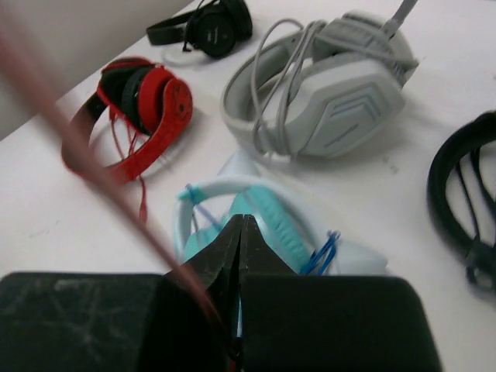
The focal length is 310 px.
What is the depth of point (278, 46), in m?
0.393
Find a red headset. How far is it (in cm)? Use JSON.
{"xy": [142, 93], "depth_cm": 35.0}
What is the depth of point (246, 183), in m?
0.266
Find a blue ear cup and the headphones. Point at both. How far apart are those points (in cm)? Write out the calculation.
Blue ear cup: pixel (257, 201), depth ≈ 23.6 cm
Headphones: pixel (338, 100), depth ≈ 26.3 cm
Offset in the image plane ≈ 11.1 cm
Depth offset = 26.3 - 23.6 = 2.7 cm
Distance = √(offset in the image plane² + depth offset²) = √(11.1² + 2.7²) = 11.4 cm
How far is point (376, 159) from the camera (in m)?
0.317
